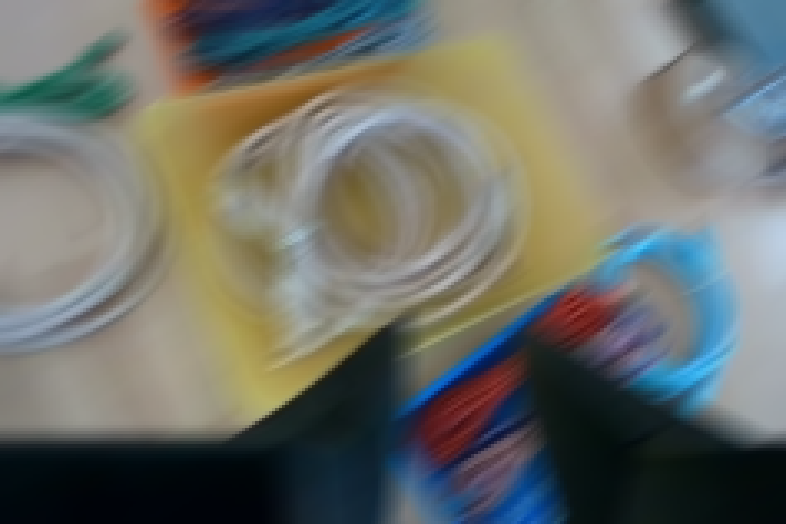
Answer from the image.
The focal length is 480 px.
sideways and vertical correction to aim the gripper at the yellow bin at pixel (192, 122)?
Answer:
Left by 15 cm, up by 3 cm.
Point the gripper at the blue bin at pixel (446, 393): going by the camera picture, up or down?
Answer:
Down.
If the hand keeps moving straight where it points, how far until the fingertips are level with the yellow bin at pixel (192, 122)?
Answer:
About 20 cm.
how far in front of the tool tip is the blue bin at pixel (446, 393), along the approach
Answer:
About 15 cm.
